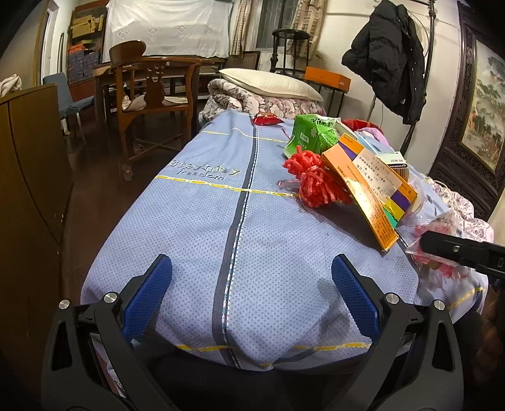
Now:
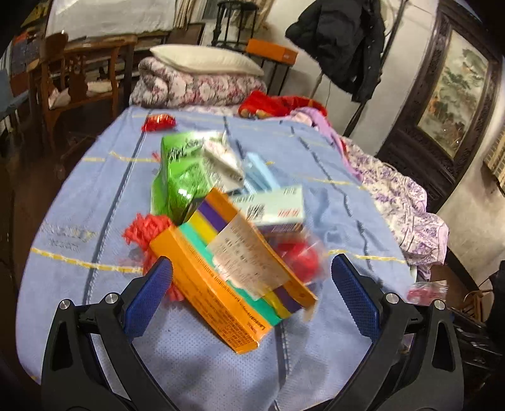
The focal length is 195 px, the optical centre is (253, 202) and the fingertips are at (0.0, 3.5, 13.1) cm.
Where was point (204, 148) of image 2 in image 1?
[336, 121]
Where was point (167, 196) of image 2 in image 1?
[314, 145]
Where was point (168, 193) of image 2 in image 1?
[316, 141]
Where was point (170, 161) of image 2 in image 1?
[314, 125]
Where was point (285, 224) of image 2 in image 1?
[396, 164]
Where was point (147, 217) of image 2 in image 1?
[304, 153]
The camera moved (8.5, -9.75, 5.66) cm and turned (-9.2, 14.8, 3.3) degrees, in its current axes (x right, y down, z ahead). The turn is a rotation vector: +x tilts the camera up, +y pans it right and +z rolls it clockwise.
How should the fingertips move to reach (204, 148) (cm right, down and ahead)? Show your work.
In image 1: (336, 121)
Lens distortion: too large to triangulate
Depth by eye ≈ 16.8 cm
Right of the camera ≈ -4.4 cm
Down from the camera ≈ -4.9 cm
From the fingertips = (right, down, depth) − fingertips = (-4.4, -4.9, 16.8) − (0.0, 3.5, 13.1) = (-4.4, -8.4, 3.7) cm
Between the fingers? no
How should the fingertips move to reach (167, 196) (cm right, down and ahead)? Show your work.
In image 1: (314, 145)
Lens distortion: too large to triangulate
Depth by eye ≈ 15.2 cm
Right of the camera ≈ -7.2 cm
Down from the camera ≈ -0.5 cm
From the fingertips = (right, down, depth) − fingertips = (-7.2, -0.5, 15.2) − (0.0, 3.5, 13.1) = (-7.2, -4.0, 2.1) cm
Between the fingers? no
